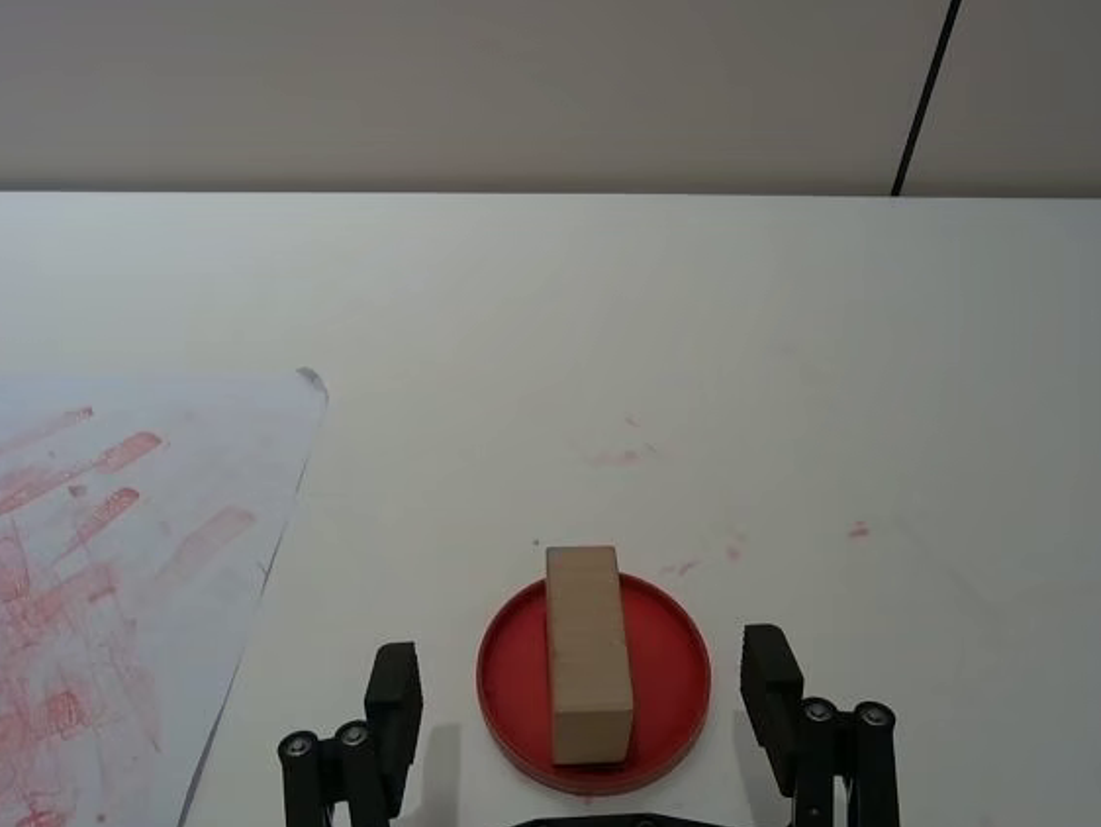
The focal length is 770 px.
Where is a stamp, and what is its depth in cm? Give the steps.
Location: (590, 651)
Edge pixels: (585, 548), (593, 765)
Apparent size = √((593 − 585)² + (765 − 548)²) = 217 px
Real size ≈ 5.5 cm
Depth = focal length × real size / apparent size = 770 × 5.5 / 217 = 19.5 cm
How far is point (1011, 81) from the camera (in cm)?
34.3
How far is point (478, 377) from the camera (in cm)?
30.7
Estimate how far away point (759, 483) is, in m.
0.269
